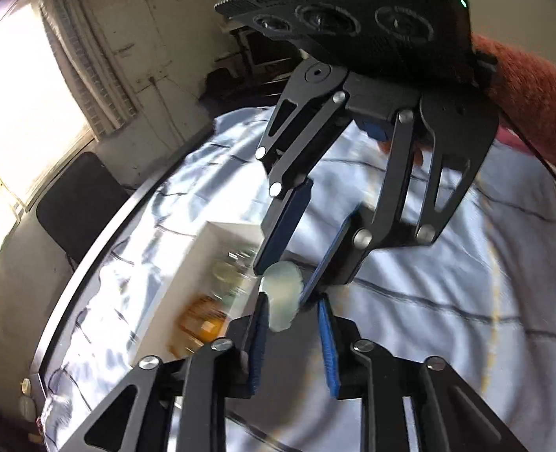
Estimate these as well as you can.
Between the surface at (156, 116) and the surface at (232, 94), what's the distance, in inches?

approximately 18.1 in

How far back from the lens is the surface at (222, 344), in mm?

approximately 75 mm

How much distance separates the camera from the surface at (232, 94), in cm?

approximately 127.3 cm

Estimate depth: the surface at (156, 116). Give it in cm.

approximately 115.7 cm

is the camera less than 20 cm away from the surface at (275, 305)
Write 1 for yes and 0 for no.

1

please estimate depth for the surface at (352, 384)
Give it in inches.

approximately 2.4 in

